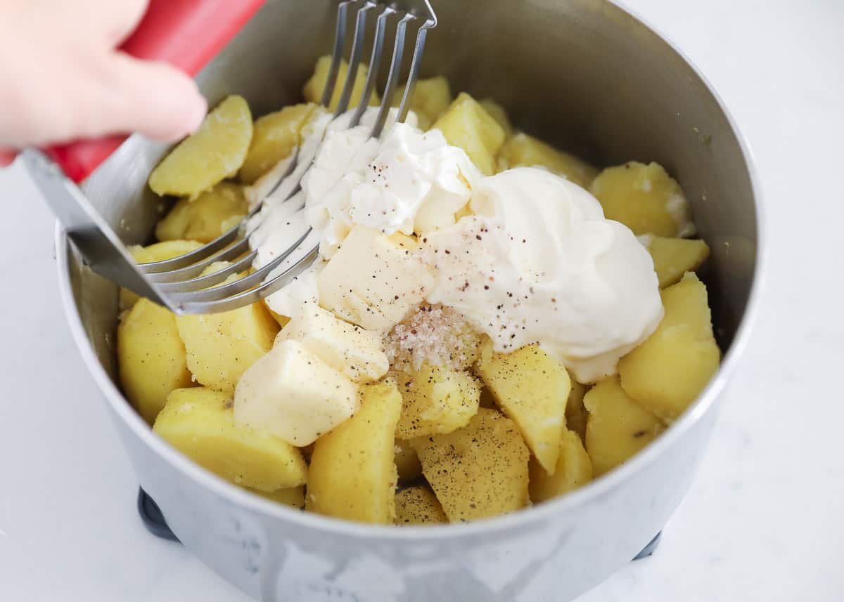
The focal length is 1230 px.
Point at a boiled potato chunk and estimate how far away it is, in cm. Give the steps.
Location: (227, 441)
Edge pixels: (164, 405), (303, 483)
Size in the image = sqrt((303 - 164)^2 + (483 - 405)^2) = 159 px
True size: about 4.6 cm
Distance from the camera = focal length * true size / size in the image = 1230 * 4.6 / 159 = 35.6 cm
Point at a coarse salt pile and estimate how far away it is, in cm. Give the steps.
Location: (432, 340)
Edge pixels: (384, 344), (480, 336)
Size in the image = sqrt((480 - 384)^2 + (344 - 336)^2) = 96 px
True size: about 3.0 cm
Distance from the camera = focal length * true size / size in the image = 1230 * 3.0 / 96 = 38.4 cm
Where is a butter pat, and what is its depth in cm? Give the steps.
Location: (294, 395)
Edge pixels: (235, 390), (357, 400)
Size in the image = sqrt((357 - 235)^2 + (400 - 390)^2) = 122 px
True size: about 3.5 cm
Distance from the camera = focal length * true size / size in the image = 1230 * 3.5 / 122 = 35.3 cm
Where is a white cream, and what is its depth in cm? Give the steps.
Location: (546, 272)
Edge pixels: (456, 223), (653, 329)
Size in the image = sqrt((653 - 456)^2 + (329 - 223)^2) = 224 px
True size: about 7.0 cm
Distance from the camera = focal length * true size / size in the image = 1230 * 7.0 / 224 = 38.4 cm
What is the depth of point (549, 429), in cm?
36.6
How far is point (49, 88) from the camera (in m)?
0.291
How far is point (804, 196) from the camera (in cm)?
47.6
